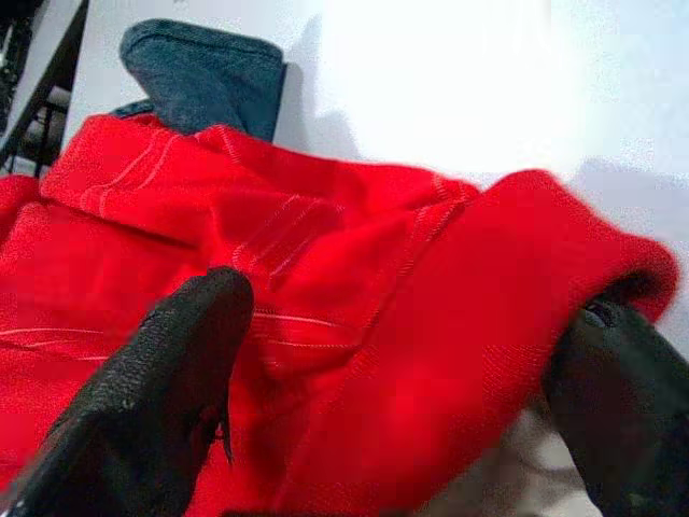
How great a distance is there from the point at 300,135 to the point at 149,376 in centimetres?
15.1

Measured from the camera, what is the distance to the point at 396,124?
0.151 m

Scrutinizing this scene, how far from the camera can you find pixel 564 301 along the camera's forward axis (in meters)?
0.077

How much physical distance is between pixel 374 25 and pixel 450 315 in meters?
0.133

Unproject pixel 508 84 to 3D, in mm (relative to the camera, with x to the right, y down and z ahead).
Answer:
(46, -49, 123)

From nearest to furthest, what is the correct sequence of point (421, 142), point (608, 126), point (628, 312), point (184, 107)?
point (628, 312) < point (608, 126) < point (421, 142) < point (184, 107)

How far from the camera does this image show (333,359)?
10.8 centimetres

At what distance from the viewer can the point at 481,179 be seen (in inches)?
4.77

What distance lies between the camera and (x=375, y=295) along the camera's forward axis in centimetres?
10.8

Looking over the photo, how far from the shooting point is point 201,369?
2.86 inches

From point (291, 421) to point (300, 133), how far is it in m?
0.129

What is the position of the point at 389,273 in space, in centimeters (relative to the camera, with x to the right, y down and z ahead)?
(1.0, 0.4, 10.9)

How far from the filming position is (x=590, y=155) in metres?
0.104

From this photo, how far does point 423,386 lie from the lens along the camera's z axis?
0.088 metres

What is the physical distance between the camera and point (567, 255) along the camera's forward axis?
3.18 inches

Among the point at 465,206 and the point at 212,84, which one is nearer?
the point at 465,206

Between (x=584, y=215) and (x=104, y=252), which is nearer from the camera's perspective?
(x=584, y=215)

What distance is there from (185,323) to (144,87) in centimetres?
15.9

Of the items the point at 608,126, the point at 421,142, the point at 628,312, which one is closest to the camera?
the point at 628,312

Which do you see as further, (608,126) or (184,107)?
(184,107)

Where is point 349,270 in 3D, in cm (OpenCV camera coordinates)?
(0.1, 0.3, 11.1)

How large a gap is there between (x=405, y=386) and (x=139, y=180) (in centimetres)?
12.5

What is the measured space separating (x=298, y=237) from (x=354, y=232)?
0.061 ft
